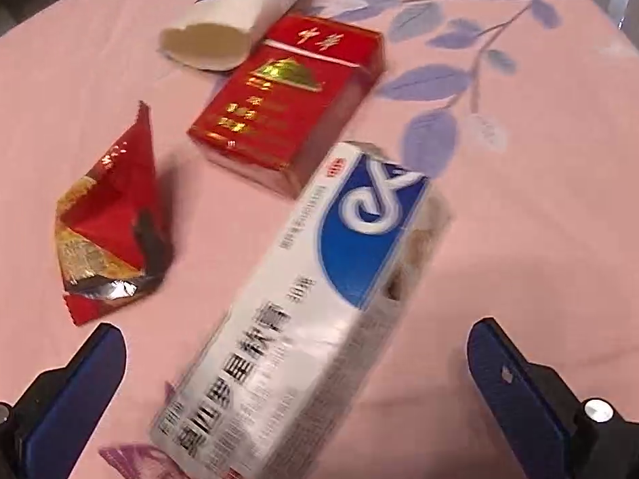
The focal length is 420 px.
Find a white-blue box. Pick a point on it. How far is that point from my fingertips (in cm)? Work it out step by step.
Where the fingertips would meet: pixel (304, 321), depth: about 12.9 cm
White-blue box: pixel (305, 328), depth: about 12.8 cm
Forward = object depth - fingertip depth = 12.8 - 12.9 = -0.1 cm
Right of the fingertips: about 0.0 cm
Down from the fingertips: about 0.2 cm
Total distance = sqrt(forward^2 + right^2 + down^2) = sqrt((-0.1)^2 + 0.0^2 + 0.2^2) = 0.2 cm
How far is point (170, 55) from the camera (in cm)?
23.9
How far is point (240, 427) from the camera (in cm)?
11.5
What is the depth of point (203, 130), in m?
0.179
